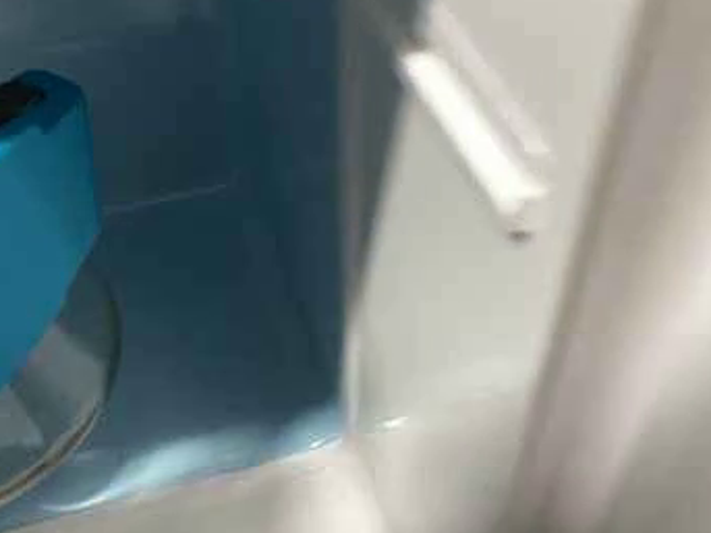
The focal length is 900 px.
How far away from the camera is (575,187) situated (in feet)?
0.375

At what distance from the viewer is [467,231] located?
0.152 metres

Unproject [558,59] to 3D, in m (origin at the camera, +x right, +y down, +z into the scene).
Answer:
(0.025, -0.025, 0.112)

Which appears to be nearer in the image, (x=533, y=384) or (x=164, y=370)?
(x=533, y=384)

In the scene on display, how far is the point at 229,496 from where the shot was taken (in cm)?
26.0

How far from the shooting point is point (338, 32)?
19.4cm

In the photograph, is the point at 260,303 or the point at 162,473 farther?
the point at 260,303

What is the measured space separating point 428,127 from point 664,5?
6.5 cm

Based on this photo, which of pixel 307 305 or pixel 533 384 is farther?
pixel 307 305

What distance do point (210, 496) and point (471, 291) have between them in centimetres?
13.6

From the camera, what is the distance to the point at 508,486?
15.9cm

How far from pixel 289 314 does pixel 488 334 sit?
6.08 inches

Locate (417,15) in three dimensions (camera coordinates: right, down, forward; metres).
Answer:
(0.010, -0.042, 0.151)

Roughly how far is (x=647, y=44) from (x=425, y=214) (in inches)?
2.93

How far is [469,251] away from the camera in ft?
0.501

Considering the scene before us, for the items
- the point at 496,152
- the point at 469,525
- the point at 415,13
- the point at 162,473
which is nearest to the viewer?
the point at 496,152

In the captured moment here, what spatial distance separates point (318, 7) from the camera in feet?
0.672

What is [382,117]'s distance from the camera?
0.180 meters

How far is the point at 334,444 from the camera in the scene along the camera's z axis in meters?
0.270

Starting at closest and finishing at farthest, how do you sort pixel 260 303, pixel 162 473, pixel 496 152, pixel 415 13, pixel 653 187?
pixel 653 187 → pixel 496 152 → pixel 415 13 → pixel 162 473 → pixel 260 303

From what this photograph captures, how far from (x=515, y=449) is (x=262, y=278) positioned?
17.2cm

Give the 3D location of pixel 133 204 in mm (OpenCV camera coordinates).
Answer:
(-83, -23, 335)

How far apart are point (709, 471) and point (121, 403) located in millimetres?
193
